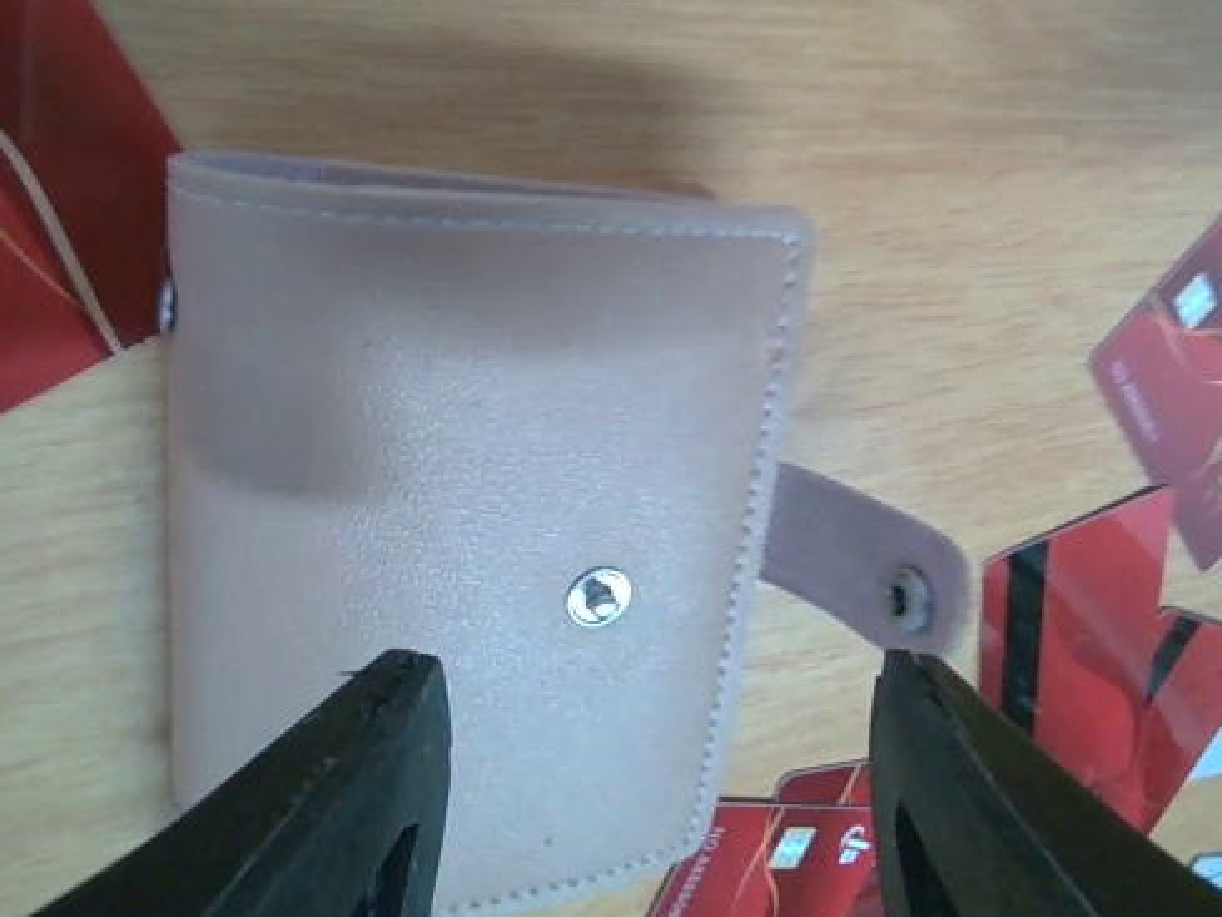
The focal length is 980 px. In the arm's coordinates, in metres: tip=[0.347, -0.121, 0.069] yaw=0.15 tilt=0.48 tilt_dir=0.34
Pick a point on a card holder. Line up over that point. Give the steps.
Card holder: pixel (479, 409)
Going straight down, the gripper lands at: (544, 547)
Gap right in the image ≈ -0.007 m
Gap up in the image ≈ 0.020 m
Image right, in the arm's axes = (cos(yaw), sin(yaw)) = (cos(0.15), sin(0.15)) = (0.989, 0.149)
Image up, in the arm's axes = (-sin(yaw), cos(yaw)) = (-0.149, 0.989)
Move = gap right * image right + gap up * image up = -0.007 * (0.989, 0.149) + 0.020 * (-0.149, 0.989) = (-0.010, 0.019) m
Goal = tip + move = (0.347, -0.121) + (-0.010, 0.019) = (0.337, -0.102) m
Distance to move = sqrt((-0.010)^2 + 0.019^2) = 0.021 m
Already lined up (within 0.02 m)? 0.021 >= 0.02, so no
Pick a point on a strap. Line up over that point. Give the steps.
Strap: pixel (847, 552)
Going straight down, the gripper lands at: (544, 547)
Gap right in the image ≈ 0.049 m
Gap up in the image ≈ -0.016 m
Image right, in the arm's axes = (cos(yaw), sin(yaw)) = (cos(0.15), sin(0.15)) = (0.989, 0.149)
Image up, in the arm's axes = (-sin(yaw), cos(yaw)) = (-0.149, 0.989)
Move = gap right * image right + gap up * image up = 0.049 * (0.989, 0.149) + (-0.016) * (-0.149, 0.989) = (0.051, -0.009) m
Goal = tip + move = (0.347, -0.121) + (0.051, -0.009) = (0.398, -0.130) m
Distance to move = sqrt(0.051^2 + (-0.009)^2) = 0.052 m
Already lined up (within 0.02 m)? 0.052 >= 0.02, so no
